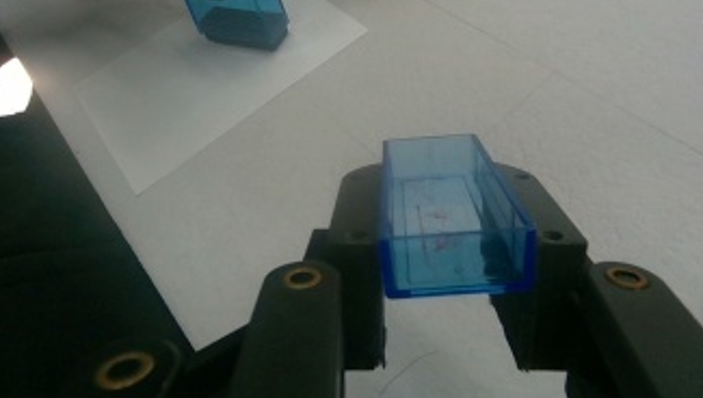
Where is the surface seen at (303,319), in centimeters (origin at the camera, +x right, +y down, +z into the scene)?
(-0.6, 1.6, 6.4)

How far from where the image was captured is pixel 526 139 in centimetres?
20.1

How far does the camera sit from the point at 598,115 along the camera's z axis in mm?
199

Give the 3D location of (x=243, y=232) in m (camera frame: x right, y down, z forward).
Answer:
(-0.047, 0.014, 0.212)

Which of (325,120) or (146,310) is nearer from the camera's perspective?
(146,310)

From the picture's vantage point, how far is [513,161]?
198 mm

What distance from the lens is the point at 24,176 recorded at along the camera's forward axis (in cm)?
26.1

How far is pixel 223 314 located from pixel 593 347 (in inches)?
6.13

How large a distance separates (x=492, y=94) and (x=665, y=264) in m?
0.104

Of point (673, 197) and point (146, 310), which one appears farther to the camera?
point (146, 310)

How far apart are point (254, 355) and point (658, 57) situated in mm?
232

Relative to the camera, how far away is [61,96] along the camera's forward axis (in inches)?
11.34

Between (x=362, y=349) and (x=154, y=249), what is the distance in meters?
0.164

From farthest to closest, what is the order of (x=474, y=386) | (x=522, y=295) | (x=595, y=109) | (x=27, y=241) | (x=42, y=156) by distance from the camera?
(x=42, y=156), (x=27, y=241), (x=595, y=109), (x=474, y=386), (x=522, y=295)

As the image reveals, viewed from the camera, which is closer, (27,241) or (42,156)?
(27,241)

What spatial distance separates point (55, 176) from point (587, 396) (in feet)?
0.884

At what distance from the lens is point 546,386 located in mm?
154

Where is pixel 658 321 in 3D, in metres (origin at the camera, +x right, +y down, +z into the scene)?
(0.040, 0.016, 0.059)

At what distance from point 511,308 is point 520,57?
0.178 metres

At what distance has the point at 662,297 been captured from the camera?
0.064 meters

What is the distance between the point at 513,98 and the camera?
0.701ft

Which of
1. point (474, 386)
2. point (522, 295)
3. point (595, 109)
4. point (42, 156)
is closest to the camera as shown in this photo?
point (522, 295)

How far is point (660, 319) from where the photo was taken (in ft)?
0.194
